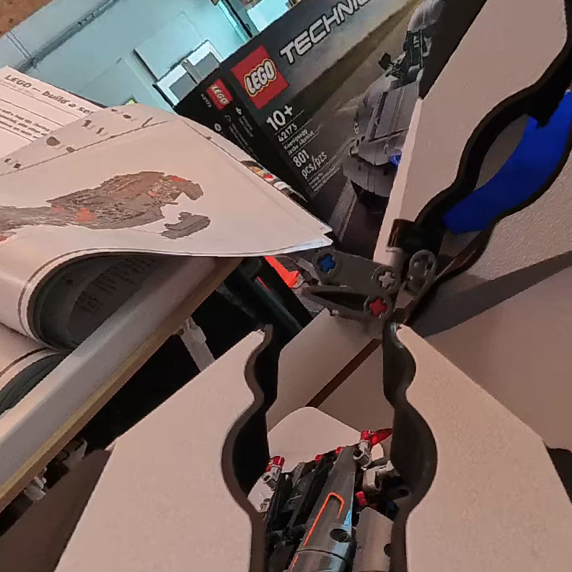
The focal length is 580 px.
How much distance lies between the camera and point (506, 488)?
0.079 metres

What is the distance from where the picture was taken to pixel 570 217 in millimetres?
152

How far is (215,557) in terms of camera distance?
2.79 inches

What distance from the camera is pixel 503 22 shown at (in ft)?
0.526

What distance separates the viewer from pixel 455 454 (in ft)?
0.287

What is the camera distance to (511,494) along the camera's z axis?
0.257ft

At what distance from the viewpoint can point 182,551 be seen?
2.84 inches
